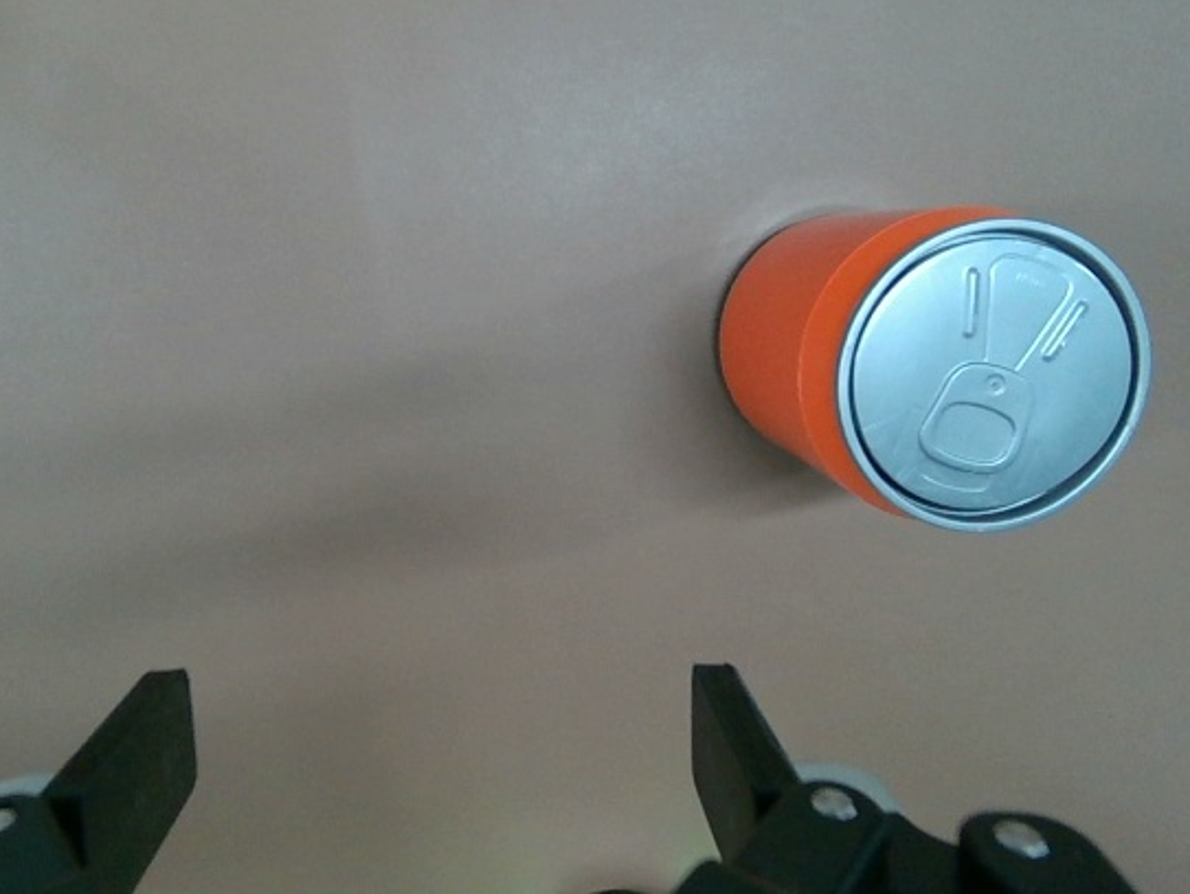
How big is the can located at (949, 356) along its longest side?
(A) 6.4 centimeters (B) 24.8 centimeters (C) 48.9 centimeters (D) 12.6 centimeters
B
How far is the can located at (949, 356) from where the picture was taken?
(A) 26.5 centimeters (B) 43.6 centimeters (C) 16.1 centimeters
B
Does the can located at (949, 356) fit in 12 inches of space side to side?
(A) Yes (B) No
A
